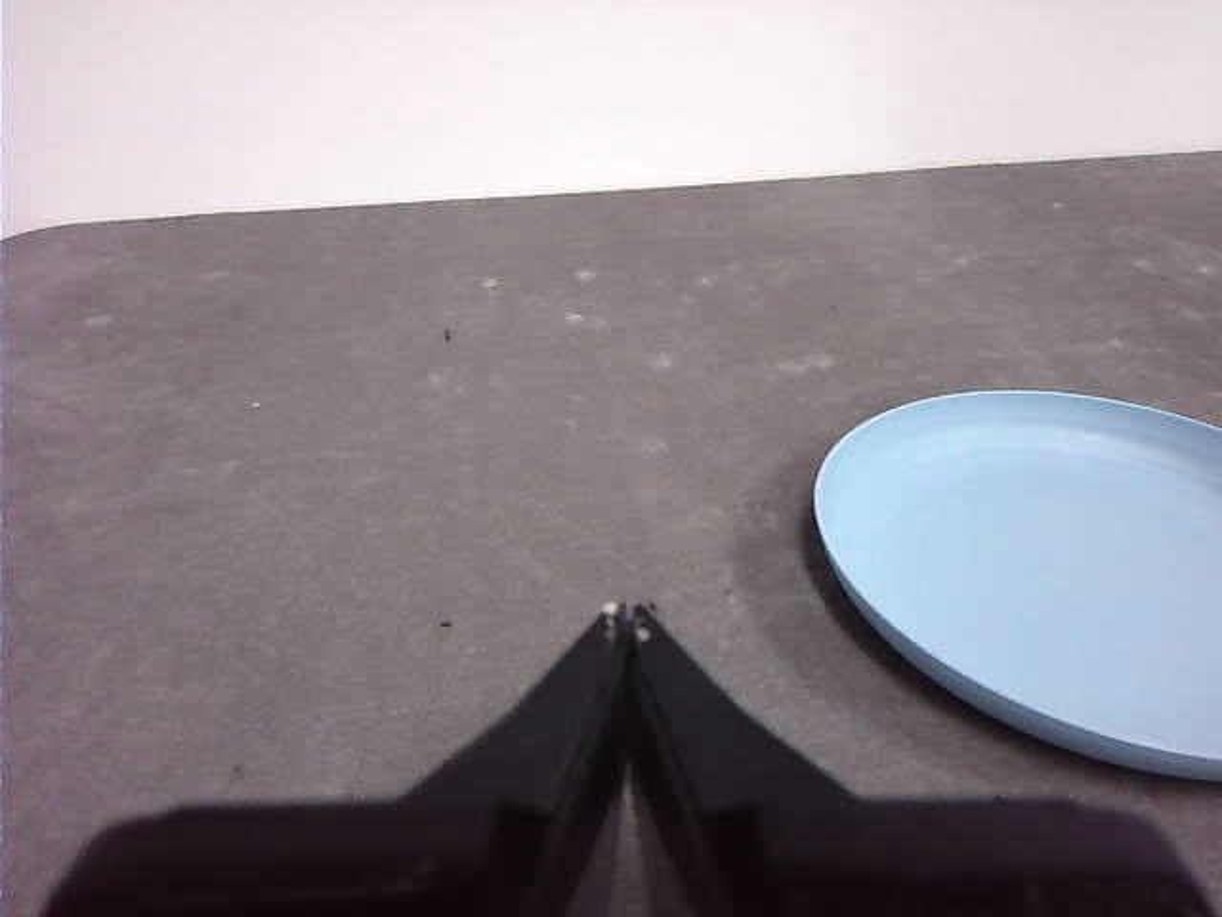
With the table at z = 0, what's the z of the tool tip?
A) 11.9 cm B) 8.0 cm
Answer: A
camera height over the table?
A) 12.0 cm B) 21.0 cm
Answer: B
